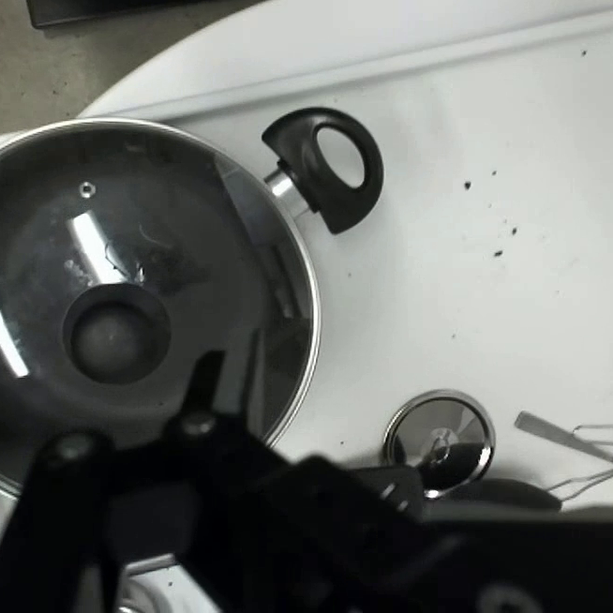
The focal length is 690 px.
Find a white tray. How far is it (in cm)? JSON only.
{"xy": [565, 112], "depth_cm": 57.0}
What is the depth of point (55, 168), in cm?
45.4
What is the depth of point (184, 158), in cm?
43.6
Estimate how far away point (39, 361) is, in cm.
47.6
